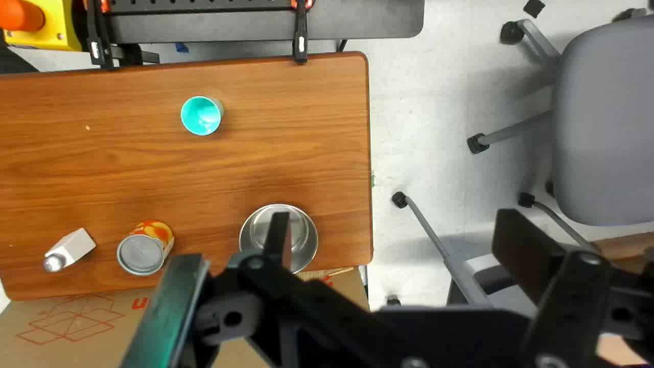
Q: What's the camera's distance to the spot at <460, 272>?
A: I'd say 901 millimeters.
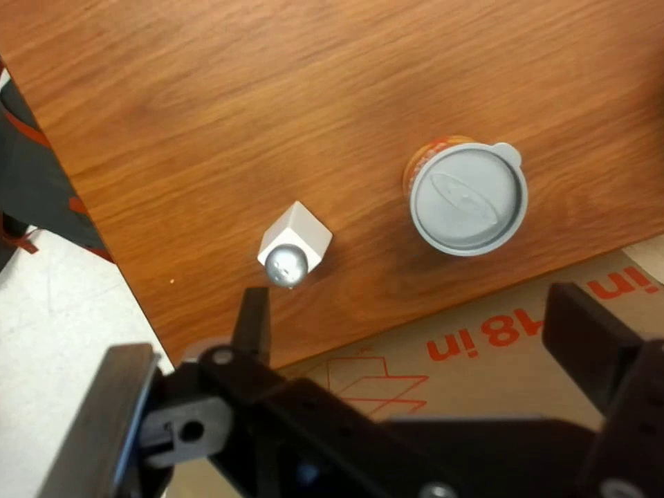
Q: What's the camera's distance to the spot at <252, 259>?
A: I'd say 364 millimeters.
